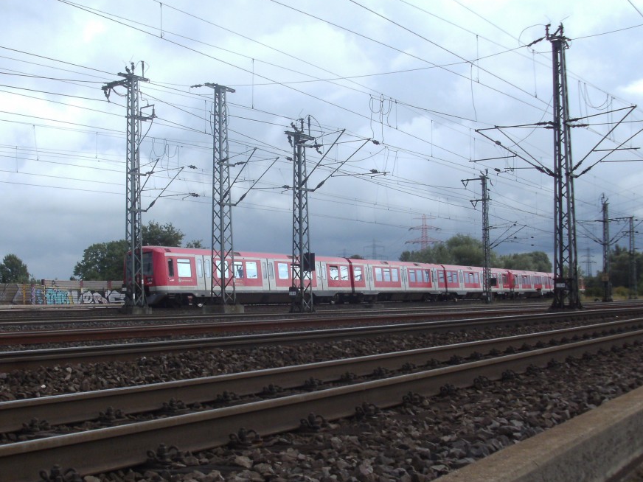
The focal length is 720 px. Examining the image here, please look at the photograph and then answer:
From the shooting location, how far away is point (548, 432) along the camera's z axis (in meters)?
4.58

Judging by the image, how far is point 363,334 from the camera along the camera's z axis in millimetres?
14085

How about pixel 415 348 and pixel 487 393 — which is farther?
pixel 415 348

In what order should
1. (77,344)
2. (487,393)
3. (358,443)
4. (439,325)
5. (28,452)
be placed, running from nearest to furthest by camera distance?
(28,452) < (358,443) < (487,393) < (77,344) < (439,325)

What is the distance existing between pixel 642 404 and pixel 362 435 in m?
2.08

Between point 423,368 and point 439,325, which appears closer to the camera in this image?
point 423,368

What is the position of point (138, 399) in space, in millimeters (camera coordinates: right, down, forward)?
(-1684, 1461, 6554)

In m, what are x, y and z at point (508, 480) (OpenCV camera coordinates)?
(0.88, 1.12, 3.37)

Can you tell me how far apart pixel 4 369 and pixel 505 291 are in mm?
50672

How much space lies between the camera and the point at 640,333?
1437 cm

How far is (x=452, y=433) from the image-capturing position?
223 inches

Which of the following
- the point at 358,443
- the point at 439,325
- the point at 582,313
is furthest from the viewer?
the point at 582,313

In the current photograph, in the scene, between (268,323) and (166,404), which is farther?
(268,323)

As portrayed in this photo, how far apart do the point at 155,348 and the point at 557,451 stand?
292 inches

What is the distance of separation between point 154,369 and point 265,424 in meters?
3.78

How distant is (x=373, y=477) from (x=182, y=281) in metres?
29.1

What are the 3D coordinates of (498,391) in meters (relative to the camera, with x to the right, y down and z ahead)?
(1.96, 1.68, 8.03)

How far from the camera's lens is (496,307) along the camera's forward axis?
3571 cm

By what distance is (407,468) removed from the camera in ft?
14.8

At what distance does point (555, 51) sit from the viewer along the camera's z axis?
29.0 metres

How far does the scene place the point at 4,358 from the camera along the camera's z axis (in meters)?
8.76

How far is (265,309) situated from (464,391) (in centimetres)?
2716

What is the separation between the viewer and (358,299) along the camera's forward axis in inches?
1641
